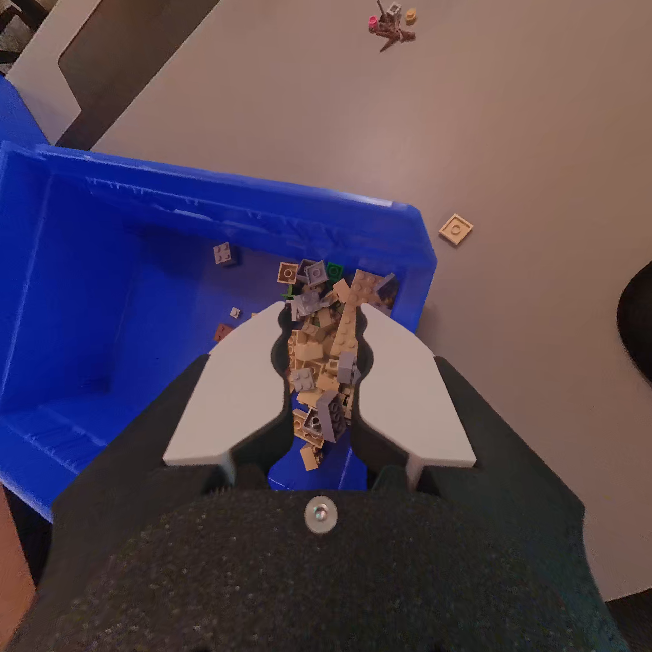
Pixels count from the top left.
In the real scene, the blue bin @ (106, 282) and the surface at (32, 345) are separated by 76mm, point to point.
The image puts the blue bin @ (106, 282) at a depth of 264mm.
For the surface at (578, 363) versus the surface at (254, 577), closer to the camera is the surface at (254, 577).
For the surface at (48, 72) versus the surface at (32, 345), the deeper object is the surface at (48, 72).
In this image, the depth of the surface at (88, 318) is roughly 259mm.
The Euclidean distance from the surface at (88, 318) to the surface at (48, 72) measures 334mm.
